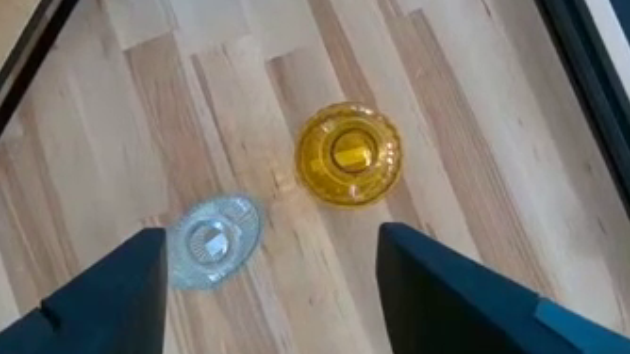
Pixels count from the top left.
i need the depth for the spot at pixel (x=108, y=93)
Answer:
0.417 meters
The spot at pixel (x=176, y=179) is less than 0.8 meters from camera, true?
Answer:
Yes
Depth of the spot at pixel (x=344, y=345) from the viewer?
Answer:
0.423 meters
